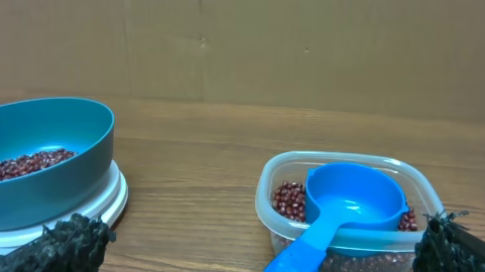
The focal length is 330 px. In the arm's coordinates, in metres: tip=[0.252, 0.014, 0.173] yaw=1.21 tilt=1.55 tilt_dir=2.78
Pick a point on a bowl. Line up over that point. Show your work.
Bowl: at (27, 161)
Where the gripper would land: below the picture
Gap right in the picture: about -0.246 m
Gap up in the picture: about 0.213 m
Picture right, in the arm's axes = (cos(yaw), sin(yaw)) = (cos(1.21), sin(1.21)) = (0.353, 0.936)
Picture up, in the arm's axes = (-sin(yaw), cos(yaw)) = (-0.936, 0.353)
Move = gap right * picture right + gap up * picture up = -0.246 * (0.353, 0.936) + 0.213 * (-0.936, 0.353) = (-0.286, -0.155) m
Target = tip + move = (0.252, 0.014) + (-0.286, -0.155) = (-0.034, -0.141) m
Distance to move = sqrt((-0.286)^2 + (-0.155)^2) = 0.325 m
Lined up before the move (within 0.02 m)? 0.325 >= 0.02, so no
